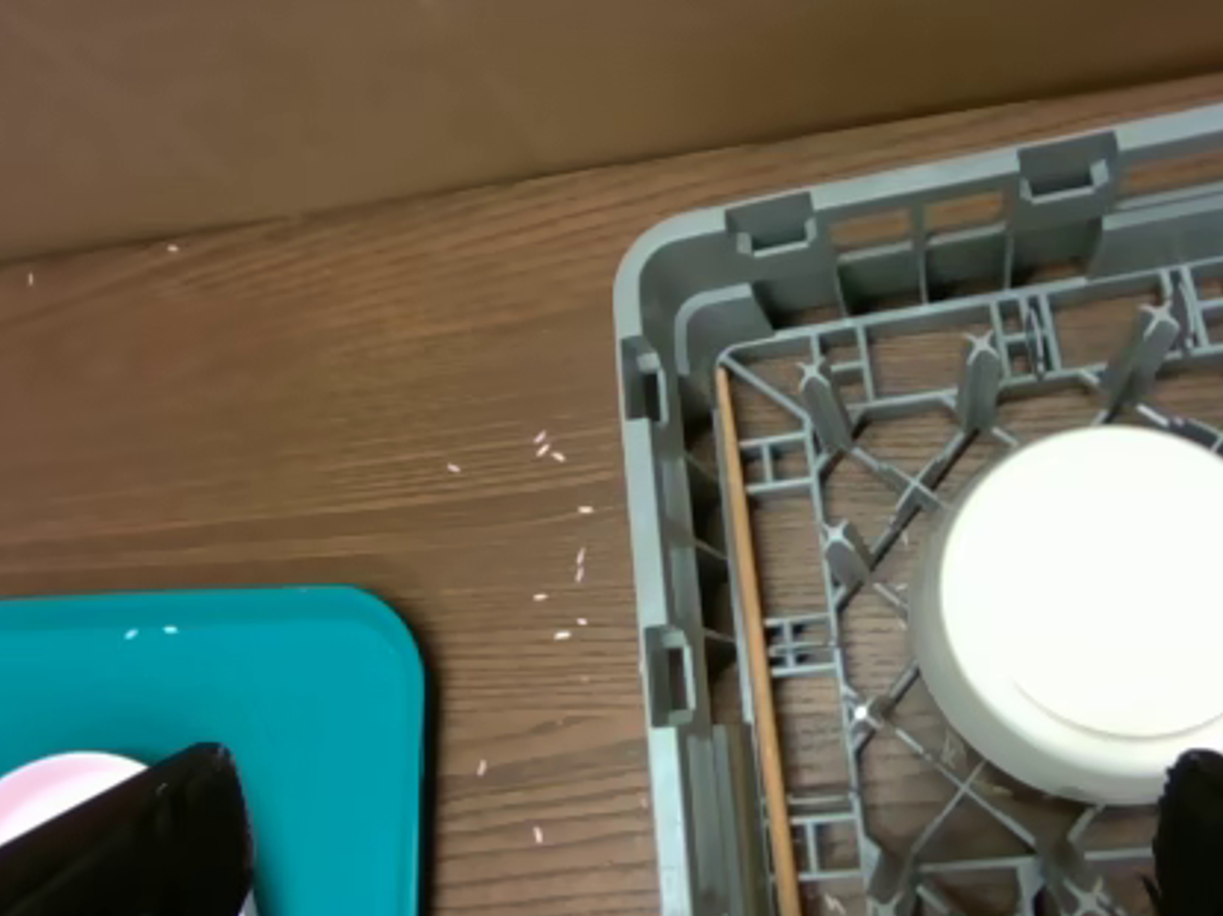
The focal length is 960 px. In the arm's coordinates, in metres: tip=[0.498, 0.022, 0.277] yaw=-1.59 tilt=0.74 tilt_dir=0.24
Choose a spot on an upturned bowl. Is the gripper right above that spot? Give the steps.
Upturned bowl: pixel (1121, 617)
Going straight down, the gripper lands at: (869, 745)
Error right in the image: about 0.075 m
Error up in the image: about 0.036 m
Image right, in the arm's axes = (cos(yaw), sin(yaw)) = (cos(-1.59), sin(-1.59)) = (-0.019, -1.000)
Image up, in the arm's axes = (-sin(yaw), cos(yaw)) = (1.000, -0.019)
Move = error right * image right + error up * image up = 0.075 * (-0.019, -1.000) + 0.036 * (1.000, -0.019) = (0.035, -0.076) m
Target = tip + move = (0.498, 0.022) + (0.035, -0.076) = (0.533, -0.054) m
Distance to move = sqrt(0.035^2 + (-0.076)^2) = 0.084 m
Lined up (within 0.02 m)? 0.084 >= 0.02, so no
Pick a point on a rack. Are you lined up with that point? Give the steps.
Rack: pixel (738, 248)
Going straight down, the gripper lands at: (869, 745)
Error right in the image: about -0.033 m
Error up in the image: about 0.166 m
Image right, in the arm's axes = (cos(yaw), sin(yaw)) = (cos(-1.59), sin(-1.59)) = (-0.019, -1.000)
Image up, in the arm's axes = (-sin(yaw), cos(yaw)) = (1.000, -0.019)
Move = error right * image right + error up * image up = -0.033 * (-0.019, -1.000) + 0.166 * (1.000, -0.019) = (0.167, 0.030) m
Target = tip + move = (0.498, 0.022) + (0.167, 0.030) = (0.665, 0.052) m
Distance to move = sqrt(0.167^2 + 0.030^2) = 0.170 m
Lined up (within 0.02 m)? 0.170 >= 0.02, so no
